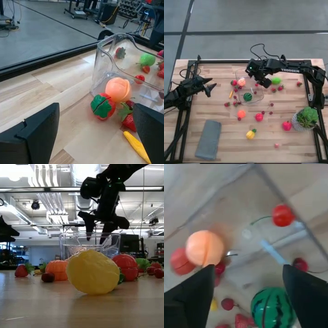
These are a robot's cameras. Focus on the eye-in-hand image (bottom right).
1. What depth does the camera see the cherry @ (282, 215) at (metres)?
0.167
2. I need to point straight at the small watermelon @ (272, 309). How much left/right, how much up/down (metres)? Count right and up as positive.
0.031, -0.081
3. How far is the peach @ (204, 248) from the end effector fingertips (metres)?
0.099
